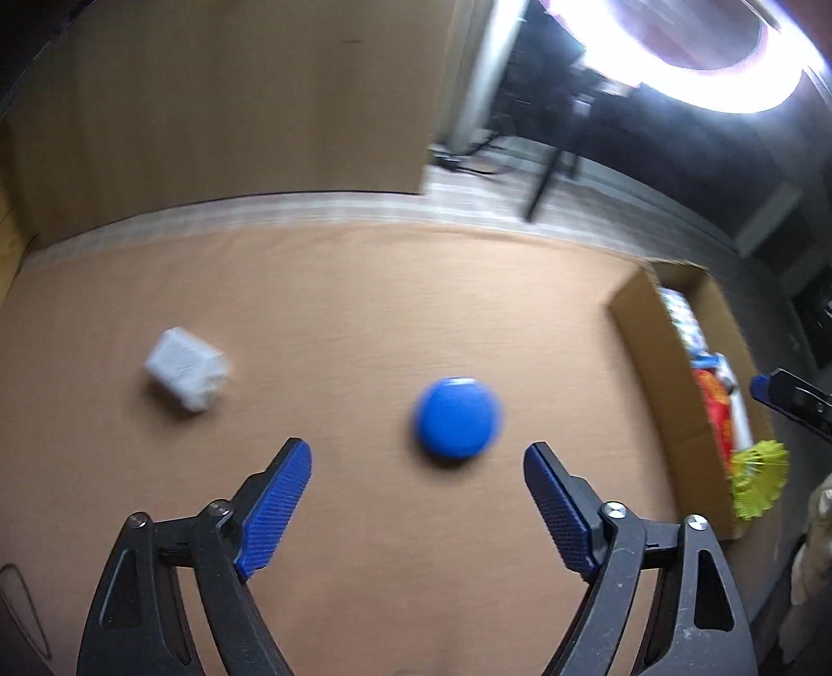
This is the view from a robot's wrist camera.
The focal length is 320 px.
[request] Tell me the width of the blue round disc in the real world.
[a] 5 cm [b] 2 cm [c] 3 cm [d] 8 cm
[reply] [a] 5 cm
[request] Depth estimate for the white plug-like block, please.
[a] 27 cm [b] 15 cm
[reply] [b] 15 cm
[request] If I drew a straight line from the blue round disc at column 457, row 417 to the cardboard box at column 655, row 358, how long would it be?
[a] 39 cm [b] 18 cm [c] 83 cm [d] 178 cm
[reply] [b] 18 cm
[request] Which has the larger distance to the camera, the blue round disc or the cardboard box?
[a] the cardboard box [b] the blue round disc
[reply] [a] the cardboard box
